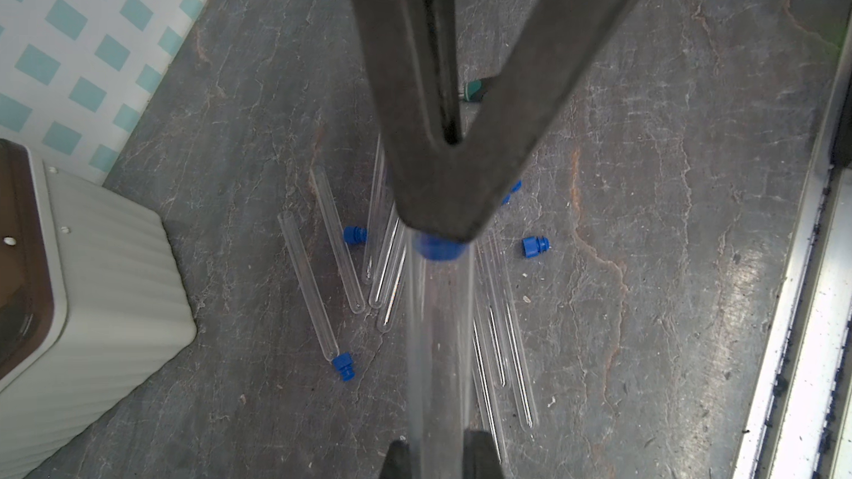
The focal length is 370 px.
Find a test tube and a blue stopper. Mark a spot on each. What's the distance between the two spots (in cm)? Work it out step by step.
Test tube: at (327, 204), depth ≈ 38.0 cm
Blue stopper: at (342, 362), depth ≈ 31.8 cm
Offset in the image plane ≈ 13.7 cm
Depth offset = 38.0 − 31.8 = 6.2 cm
Total distance = √(offset in the image plane² + depth offset²) = √(13.7² + 6.2²) = 15.0 cm
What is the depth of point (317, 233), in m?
0.374
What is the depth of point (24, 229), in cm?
26.9
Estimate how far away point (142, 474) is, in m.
0.358
